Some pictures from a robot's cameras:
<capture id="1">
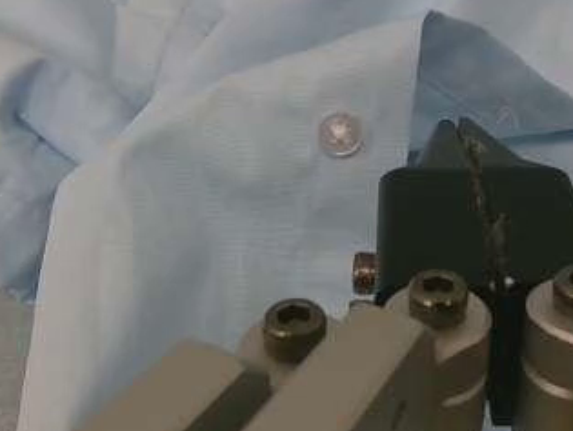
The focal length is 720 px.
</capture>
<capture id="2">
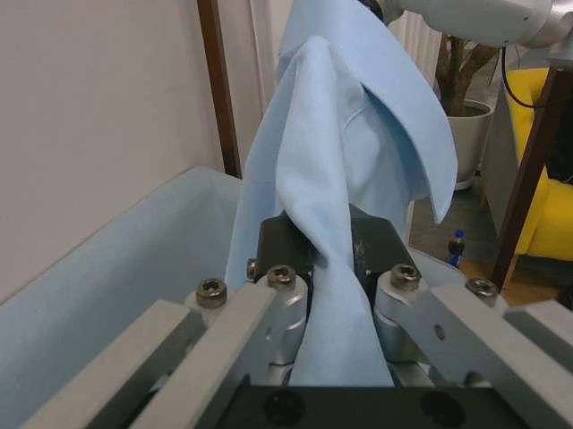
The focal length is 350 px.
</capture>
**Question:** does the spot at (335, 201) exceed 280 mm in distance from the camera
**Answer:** no

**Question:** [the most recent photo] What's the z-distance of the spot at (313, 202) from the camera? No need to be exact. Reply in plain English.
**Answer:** The spot at (313, 202) appears at a camera distance of 159 mm.

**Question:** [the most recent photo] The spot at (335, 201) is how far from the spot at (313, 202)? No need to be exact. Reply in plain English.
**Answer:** The spot at (313, 202) and the spot at (335, 201) are 10 mm apart.

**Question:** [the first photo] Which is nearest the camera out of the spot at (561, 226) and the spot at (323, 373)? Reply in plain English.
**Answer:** In the comparison between the spot at (561, 226) and the spot at (323, 373), the closer to the camera is the spot at (323, 373).

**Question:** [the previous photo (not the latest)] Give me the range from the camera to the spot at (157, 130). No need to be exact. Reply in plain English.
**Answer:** The photo places the spot at (157, 130) at a depth of 156 mm.

